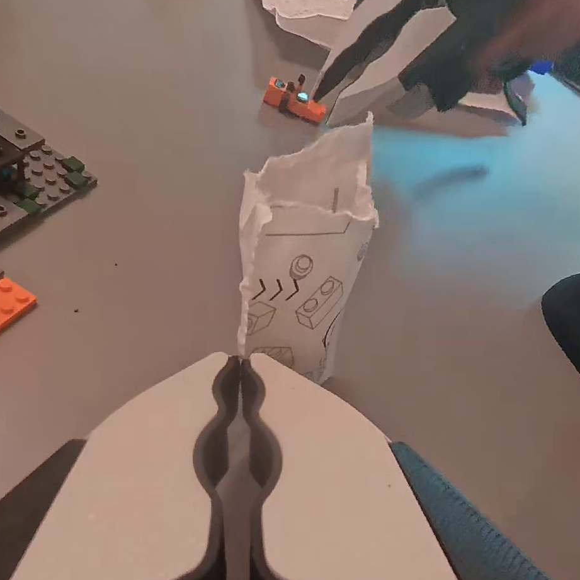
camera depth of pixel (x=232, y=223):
29 centimeters
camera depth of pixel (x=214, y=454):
10 centimeters
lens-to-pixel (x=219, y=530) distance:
7 centimeters
